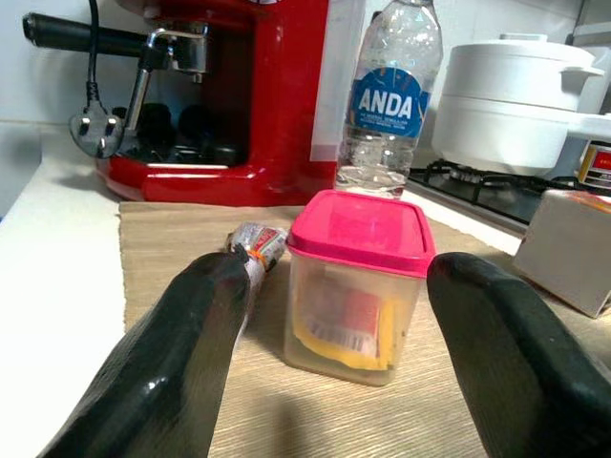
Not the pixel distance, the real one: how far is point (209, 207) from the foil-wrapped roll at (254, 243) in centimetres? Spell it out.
fourteen centimetres
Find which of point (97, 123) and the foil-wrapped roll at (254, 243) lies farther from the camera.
point (97, 123)
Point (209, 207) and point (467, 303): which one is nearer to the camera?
point (467, 303)
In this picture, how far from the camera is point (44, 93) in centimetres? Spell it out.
forty-eight centimetres
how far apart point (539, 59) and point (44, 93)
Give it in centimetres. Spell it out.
sixty-three centimetres
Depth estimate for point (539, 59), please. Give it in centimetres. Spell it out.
fifty centimetres
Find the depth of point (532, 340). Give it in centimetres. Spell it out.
six centimetres
